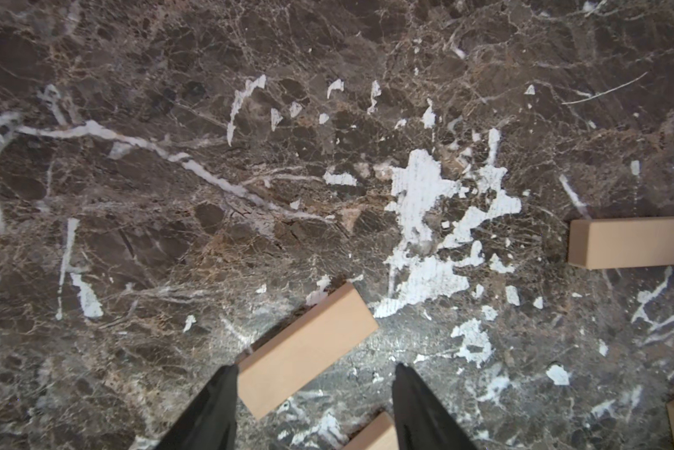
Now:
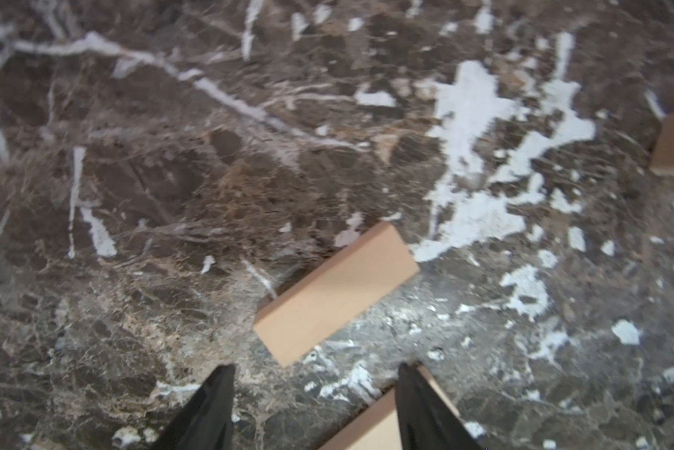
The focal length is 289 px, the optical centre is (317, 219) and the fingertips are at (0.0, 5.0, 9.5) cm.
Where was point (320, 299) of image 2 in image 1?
[295, 353]
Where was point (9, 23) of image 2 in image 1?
[15, 111]
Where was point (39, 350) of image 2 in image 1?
[19, 409]
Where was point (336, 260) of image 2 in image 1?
[309, 317]
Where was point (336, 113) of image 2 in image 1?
[307, 190]
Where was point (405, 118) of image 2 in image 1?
[366, 195]
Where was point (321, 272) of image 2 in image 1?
[296, 328]
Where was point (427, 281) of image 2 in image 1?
[387, 335]
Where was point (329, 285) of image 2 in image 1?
[303, 340]
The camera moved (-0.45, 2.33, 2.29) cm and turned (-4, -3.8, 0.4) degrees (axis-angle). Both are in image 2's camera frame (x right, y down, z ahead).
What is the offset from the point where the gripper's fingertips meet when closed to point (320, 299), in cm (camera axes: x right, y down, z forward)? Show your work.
Same point in image 1: (295, 353)
Lens distortion: small, but non-square pixels can throw off triangulation
Estimated depth ≈ 15.1 cm
Right of the camera ≈ 0.2 cm
Down from the camera ≈ 3.9 cm
From the fingertips = (right, down, depth) − fingertips = (0.2, 3.9, 15.1) − (0.0, 5.0, 9.5) = (0.2, -1.1, 5.6) cm
Is that point where the fingertips would close? no
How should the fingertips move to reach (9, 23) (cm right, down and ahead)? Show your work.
Same point in image 1: (15, 111)
Lens distortion: small
Corrected for the turn = (15, 111) rotated by (4, 3.8, -0.4) degrees = (44, 97)
Shift in y = 97 − 23 = 74 px
Pixels from centre = 97 − 219 = -122 px
Depth = (focal length × move down − pixels from centre × move ahead) / shift = (289 × 2.33 − (-122) × 2.29) / 74 = (673.37 − (-279.38)) / 74 = 952.75 / 74 = 12.9 cm
Right of the camera ≈ -13.8 cm
Down from the camera ≈ -8.3 cm
From the fingertips = (right, down, depth) − fingertips = (-13.8, -8.3, 12.9) − (0.0, 5.0, 9.5) = (-13.8, -13.3, 3.4) cm
Is that point where the fingertips would close? no
